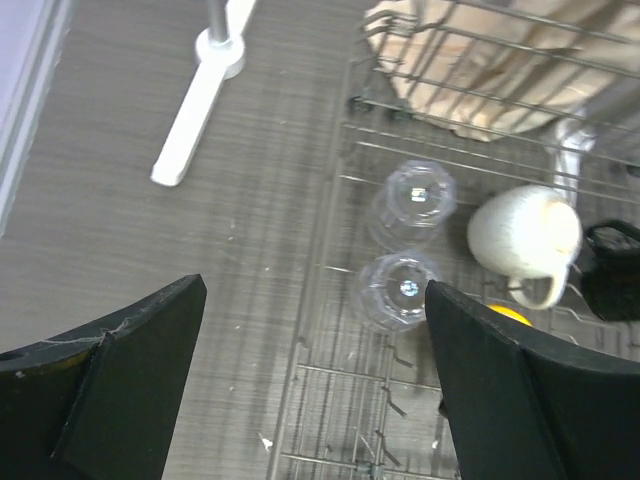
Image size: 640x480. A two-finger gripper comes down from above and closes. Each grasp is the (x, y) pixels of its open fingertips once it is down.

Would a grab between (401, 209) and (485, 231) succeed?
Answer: No

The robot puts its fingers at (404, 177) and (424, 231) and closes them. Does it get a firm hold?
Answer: No

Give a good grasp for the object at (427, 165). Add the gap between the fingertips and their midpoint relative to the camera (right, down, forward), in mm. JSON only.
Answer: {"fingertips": [[381, 171], [440, 240]], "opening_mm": 90, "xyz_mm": [90, -35, 388]}

